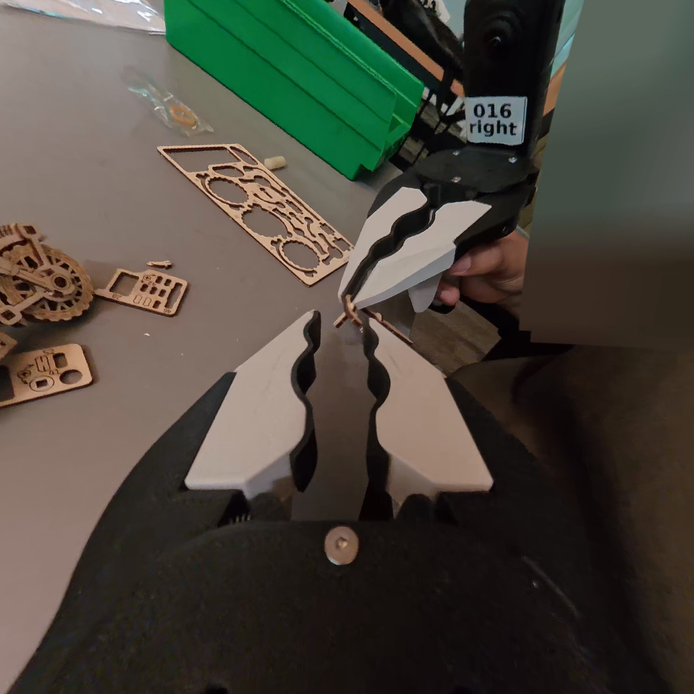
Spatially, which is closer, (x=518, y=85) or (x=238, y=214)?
(x=518, y=85)

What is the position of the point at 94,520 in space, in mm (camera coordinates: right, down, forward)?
(-95, 65, 110)

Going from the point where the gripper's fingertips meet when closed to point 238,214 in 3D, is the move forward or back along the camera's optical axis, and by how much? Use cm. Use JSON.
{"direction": "forward", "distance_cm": 8.3}

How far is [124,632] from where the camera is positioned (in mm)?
41

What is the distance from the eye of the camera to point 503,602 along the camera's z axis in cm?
4.4

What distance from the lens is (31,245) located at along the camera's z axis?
0.123 meters

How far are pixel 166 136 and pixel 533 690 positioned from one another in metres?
0.360

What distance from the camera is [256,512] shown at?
61mm

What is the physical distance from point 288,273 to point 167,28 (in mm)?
356

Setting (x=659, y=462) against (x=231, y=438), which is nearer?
(x=231, y=438)

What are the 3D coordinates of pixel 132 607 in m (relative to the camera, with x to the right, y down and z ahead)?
(-0.032, 0.039, 0.043)

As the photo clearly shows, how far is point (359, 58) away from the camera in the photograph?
1.441 feet

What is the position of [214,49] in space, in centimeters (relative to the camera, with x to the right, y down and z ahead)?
(-15.0, -33.6, 32.9)

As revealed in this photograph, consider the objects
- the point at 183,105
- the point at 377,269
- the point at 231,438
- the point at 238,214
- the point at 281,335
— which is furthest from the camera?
the point at 183,105

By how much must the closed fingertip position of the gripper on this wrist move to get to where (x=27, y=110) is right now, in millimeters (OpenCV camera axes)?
(-216, -145, 44)

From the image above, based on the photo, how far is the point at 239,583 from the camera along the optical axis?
0.046 m

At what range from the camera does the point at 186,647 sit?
4.0cm

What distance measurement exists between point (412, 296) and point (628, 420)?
128 mm

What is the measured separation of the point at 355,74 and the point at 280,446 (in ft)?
1.250

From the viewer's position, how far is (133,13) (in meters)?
0.338

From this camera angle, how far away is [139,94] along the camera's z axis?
25.2cm

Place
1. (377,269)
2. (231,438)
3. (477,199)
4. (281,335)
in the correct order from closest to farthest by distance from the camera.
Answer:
(231,438) → (281,335) → (377,269) → (477,199)

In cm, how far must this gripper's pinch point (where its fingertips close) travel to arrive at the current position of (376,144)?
28.9

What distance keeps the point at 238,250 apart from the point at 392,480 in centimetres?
20.5

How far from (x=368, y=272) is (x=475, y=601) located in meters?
0.144

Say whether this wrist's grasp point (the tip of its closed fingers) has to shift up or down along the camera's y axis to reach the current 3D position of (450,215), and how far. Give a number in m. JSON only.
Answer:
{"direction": "up", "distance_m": 0.063}

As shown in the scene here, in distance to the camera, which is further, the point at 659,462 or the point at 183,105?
the point at 183,105
